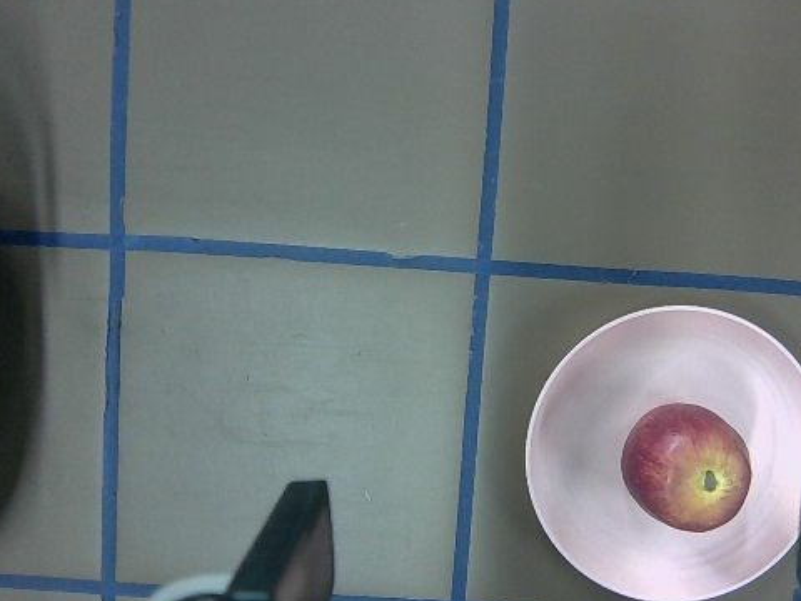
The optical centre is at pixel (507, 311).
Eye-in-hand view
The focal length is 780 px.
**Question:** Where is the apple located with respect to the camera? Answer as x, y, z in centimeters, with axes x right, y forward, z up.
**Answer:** (10.4, 45.6, -8.7)

